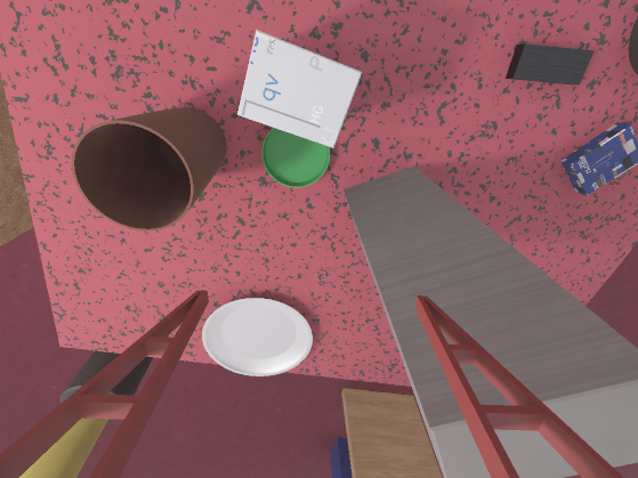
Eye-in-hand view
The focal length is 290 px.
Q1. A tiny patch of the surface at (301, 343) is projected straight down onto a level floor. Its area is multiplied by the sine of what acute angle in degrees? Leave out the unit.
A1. 59

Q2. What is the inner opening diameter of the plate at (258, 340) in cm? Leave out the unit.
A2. 14

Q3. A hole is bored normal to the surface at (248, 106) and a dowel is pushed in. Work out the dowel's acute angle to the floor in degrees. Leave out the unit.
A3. 90

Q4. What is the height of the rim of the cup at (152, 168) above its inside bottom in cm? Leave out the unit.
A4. 11

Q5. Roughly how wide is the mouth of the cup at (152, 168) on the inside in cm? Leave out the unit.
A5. 7

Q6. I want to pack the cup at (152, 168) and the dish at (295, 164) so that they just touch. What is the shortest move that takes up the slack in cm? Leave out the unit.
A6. 4

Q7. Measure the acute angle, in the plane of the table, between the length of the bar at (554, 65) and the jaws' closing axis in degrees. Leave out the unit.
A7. 4

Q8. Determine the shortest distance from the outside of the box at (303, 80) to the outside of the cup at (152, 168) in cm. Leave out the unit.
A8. 4

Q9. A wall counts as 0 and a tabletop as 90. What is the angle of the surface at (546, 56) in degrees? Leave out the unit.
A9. 90

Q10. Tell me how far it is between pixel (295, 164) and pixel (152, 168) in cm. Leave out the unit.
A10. 13

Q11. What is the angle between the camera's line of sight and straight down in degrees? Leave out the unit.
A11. 30

